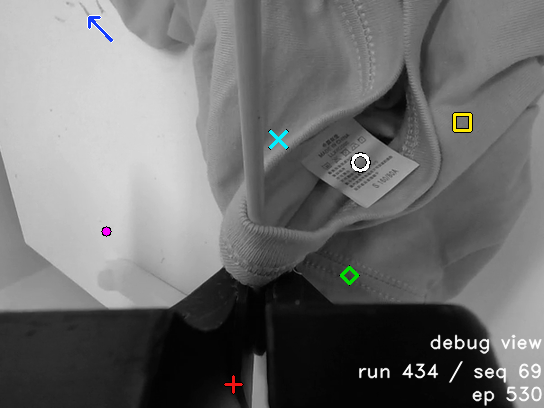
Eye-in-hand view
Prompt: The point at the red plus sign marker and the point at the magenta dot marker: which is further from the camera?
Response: I think the point at the magenta dot marker.

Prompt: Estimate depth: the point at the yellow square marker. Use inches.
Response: Maybe 4.9 in.

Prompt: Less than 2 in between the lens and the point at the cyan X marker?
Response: nope

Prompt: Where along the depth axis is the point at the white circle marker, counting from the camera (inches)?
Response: Estimated at 5.2 in.

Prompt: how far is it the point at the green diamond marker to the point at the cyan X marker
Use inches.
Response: Straight line: 2.8 in.

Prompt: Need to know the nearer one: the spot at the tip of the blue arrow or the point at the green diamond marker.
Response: The point at the green diamond marker, it seems.

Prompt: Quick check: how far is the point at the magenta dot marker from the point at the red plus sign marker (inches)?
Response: They're about 14.5 in apart.

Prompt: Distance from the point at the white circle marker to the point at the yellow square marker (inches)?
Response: 1.5 in or so.

